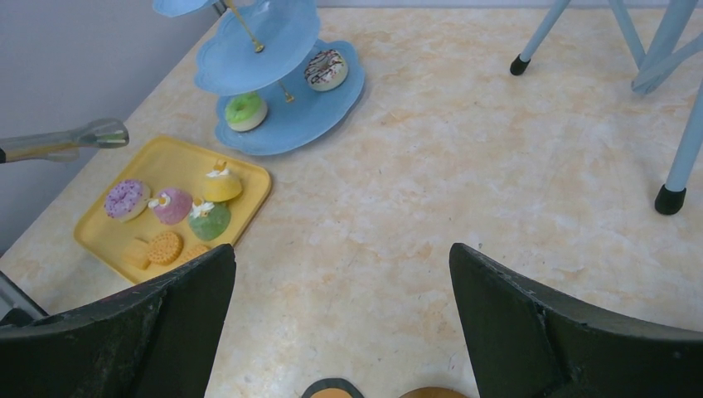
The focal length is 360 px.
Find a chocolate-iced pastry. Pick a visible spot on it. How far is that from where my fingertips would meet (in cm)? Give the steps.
Where the fingertips would meet: at (341, 251), depth ≈ 14.9 cm
Chocolate-iced pastry: at (325, 70), depth ≈ 54.5 cm
Forward = object depth − fingertip depth = 54.5 − 14.9 = 39.6 cm
Right of the fingertips ≈ -3.6 cm
Down from the fingertips ≈ -22.0 cm
Straight-line distance = √(forward² + right² + down²) = √(39.6² + (-3.6)² + (-22.0)²) = 45.4 cm
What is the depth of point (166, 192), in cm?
51.9
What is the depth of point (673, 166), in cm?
31.1
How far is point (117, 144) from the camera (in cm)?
51.9
